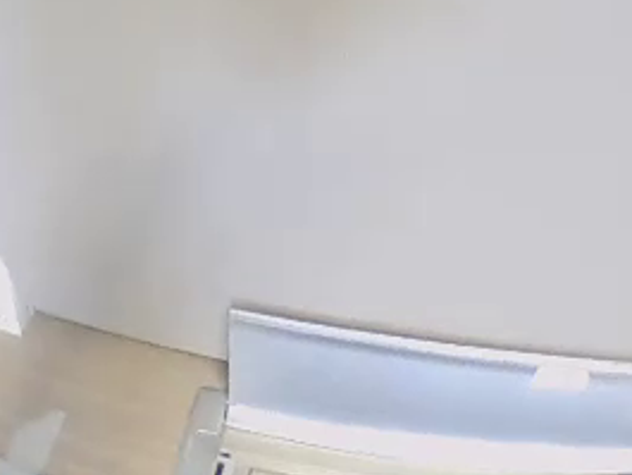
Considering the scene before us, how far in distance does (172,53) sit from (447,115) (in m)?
0.136

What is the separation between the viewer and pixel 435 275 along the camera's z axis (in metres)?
0.365

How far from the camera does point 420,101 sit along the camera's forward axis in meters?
0.307

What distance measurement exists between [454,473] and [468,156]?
23.0cm

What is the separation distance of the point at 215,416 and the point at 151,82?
0.215 m

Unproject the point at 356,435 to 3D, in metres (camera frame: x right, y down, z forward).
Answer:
(0.024, 0.128, 0.423)

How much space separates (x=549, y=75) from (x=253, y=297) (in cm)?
21.0

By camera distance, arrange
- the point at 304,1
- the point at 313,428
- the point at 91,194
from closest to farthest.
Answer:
the point at 304,1
the point at 91,194
the point at 313,428

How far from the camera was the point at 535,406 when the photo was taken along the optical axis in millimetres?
395

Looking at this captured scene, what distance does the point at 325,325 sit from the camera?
1.294ft

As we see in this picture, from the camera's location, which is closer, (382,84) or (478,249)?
(382,84)

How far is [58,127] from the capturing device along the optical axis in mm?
353

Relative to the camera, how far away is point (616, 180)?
0.311m

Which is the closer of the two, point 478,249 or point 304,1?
point 304,1

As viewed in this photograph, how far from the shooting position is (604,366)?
376mm

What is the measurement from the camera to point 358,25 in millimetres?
290

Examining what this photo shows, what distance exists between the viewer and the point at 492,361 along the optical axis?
1.257 feet

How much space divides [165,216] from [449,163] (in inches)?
6.30

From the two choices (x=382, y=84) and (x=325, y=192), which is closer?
(x=382, y=84)

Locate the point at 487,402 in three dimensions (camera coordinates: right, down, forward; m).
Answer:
(0.103, 0.102, 0.398)

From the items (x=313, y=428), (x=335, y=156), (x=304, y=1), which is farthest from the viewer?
(x=313, y=428)

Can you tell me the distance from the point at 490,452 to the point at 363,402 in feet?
0.305

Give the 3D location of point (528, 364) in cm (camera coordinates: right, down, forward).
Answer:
(12.3, 7.6, 38.1)
